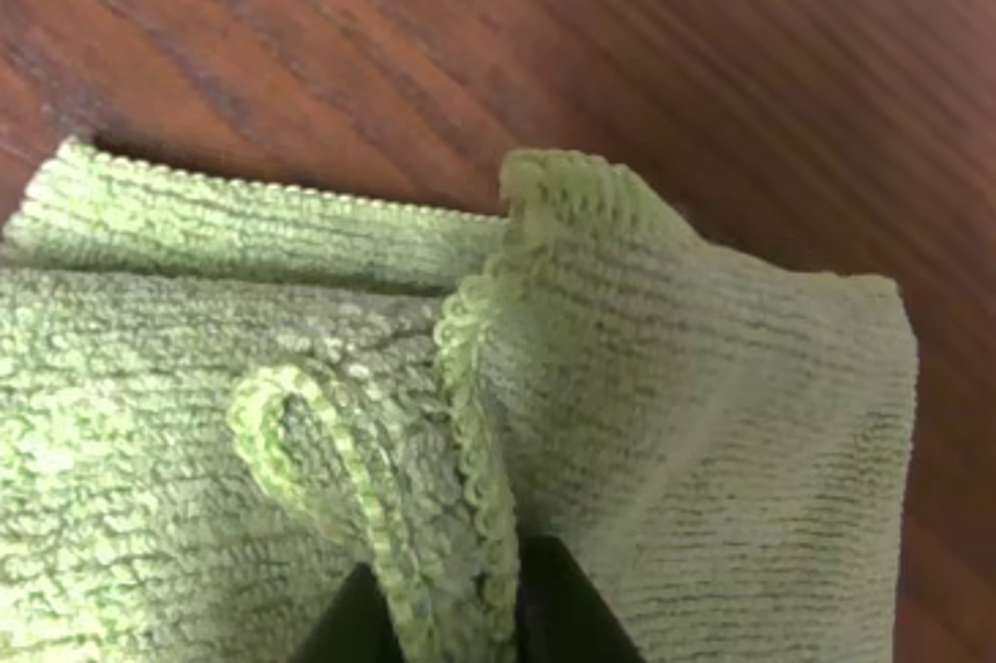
How far do I shift left or right to line up with the green cloth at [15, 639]?
Answer:
Left by 0.052 m
up or down in the picture so the gripper points at the green cloth
Answer:
Down
What's the forward offset of the green cloth from the fingertips along the tool axis?
Answer:
0.005 m
